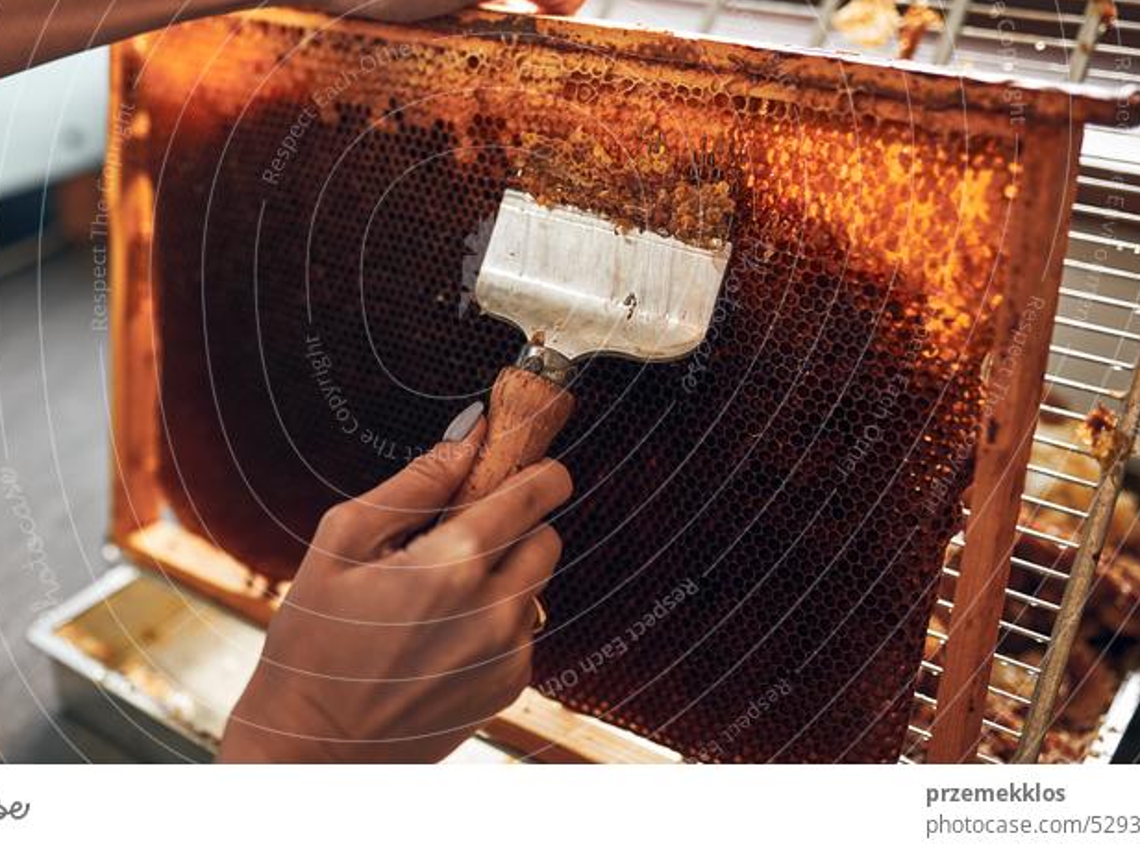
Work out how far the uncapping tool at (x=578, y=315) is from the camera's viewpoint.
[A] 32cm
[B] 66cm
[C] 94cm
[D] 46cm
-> D
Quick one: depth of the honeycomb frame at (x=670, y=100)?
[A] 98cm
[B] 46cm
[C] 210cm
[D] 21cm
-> B
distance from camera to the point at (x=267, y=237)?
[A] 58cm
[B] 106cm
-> A
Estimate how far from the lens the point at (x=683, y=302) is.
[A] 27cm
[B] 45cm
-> B
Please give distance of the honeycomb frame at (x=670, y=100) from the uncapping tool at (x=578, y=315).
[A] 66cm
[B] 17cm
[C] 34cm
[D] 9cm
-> D
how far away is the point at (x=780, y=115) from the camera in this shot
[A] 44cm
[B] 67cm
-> A
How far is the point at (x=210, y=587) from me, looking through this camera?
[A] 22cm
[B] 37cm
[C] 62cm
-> C
